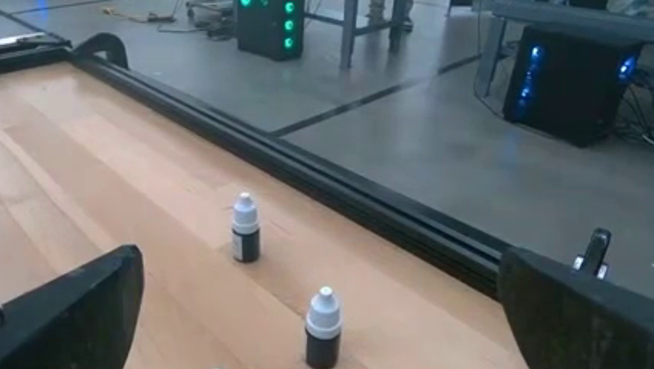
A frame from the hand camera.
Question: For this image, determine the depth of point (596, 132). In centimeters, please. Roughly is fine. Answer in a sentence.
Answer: Point (596, 132) has a depth from the camera of 202 centimeters.

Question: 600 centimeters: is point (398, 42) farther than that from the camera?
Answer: No.

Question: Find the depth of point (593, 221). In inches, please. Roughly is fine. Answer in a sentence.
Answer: From where the picture was taken, point (593, 221) is about 63 inches away.

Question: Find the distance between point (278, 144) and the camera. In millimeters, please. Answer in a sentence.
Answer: Point (278, 144) appears at a camera distance of 445 millimeters.

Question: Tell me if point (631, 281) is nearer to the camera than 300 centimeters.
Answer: Yes.

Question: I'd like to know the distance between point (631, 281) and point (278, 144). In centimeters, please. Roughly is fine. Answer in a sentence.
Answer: Taking depth into account, point (631, 281) and point (278, 144) are 127 centimeters apart.

